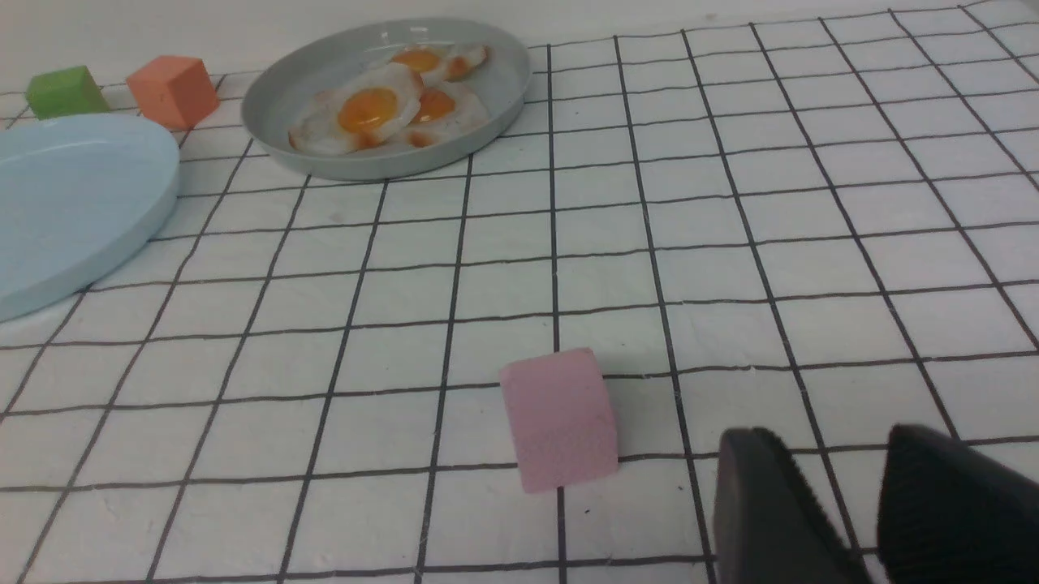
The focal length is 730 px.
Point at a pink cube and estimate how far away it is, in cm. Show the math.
Position in the image: (558, 418)
Endpoints: (547, 355), (576, 484)
Size in pixels = √((576 − 547)² + (484 − 355)²) = 132 px
True size ≈ 4.7 cm
Depth = focal length × true size ÷ size in pixels = 730 × 4.7 ÷ 132 = 26.0 cm
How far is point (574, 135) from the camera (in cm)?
44.4
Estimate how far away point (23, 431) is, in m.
0.314
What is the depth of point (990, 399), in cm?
27.3
